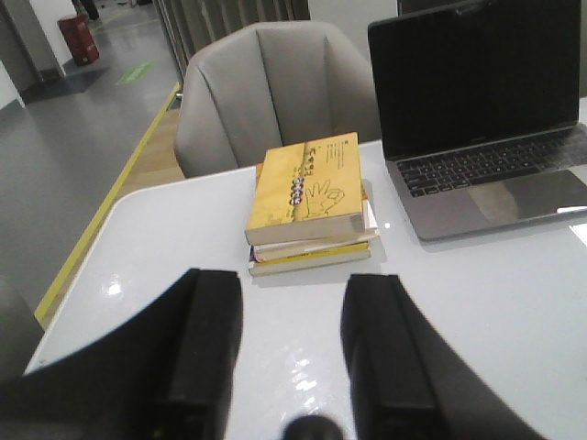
<question>For this image, determine the depth of point (90,347). A rough figure will do.</question>
<answer>8 cm</answer>
<question>How far does point (229,318) lie from the point of view of this shot? A rough figure will do.</question>
<answer>10 cm</answer>
<question>Of point (369,110) and point (88,330), which is a longer way from the camera?</question>
<answer>point (369,110)</answer>
<question>Compared with point (71,357), is point (302,28) farther from the camera? Write 1 for yes and 0 for no.</question>
<answer>1</answer>
